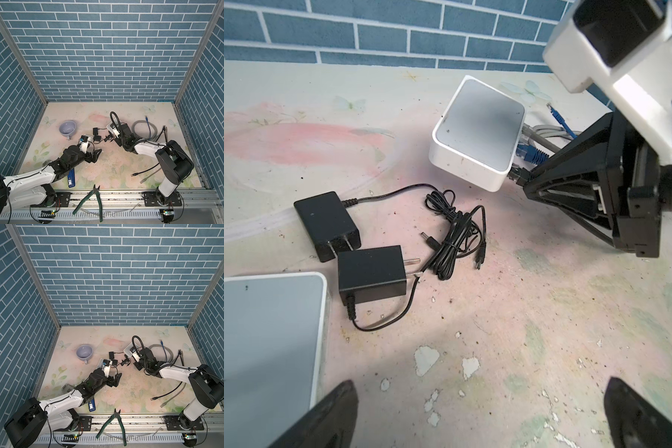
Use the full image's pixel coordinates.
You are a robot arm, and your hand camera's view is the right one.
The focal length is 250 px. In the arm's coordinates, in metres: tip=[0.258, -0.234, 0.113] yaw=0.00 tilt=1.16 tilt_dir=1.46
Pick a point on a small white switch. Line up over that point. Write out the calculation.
Small white switch: at (475, 132)
Where the gripper would land: (435, 424)
Offset right in the image ~ 0.001 m
Offset up in the image ~ 0.191 m
Image right, in the arm's axes = (cos(yaw), sin(yaw)) = (cos(0.00), sin(0.00)) = (1.000, 0.000)
Image up, in the arm's axes = (-sin(yaw), cos(yaw)) = (0.000, 1.000)
Move = offset right * image right + offset up * image up = 0.001 * (1.000, 0.000) + 0.191 * (0.000, 1.000) = (0.001, 0.191) m
Target = tip + move = (0.258, -0.234) + (0.001, 0.191) = (0.259, -0.043) m
Distance to move = sqrt(0.001**2 + 0.191**2) = 0.191 m
Already lined up (within 0.02 m)? 0.191 >= 0.02, so no
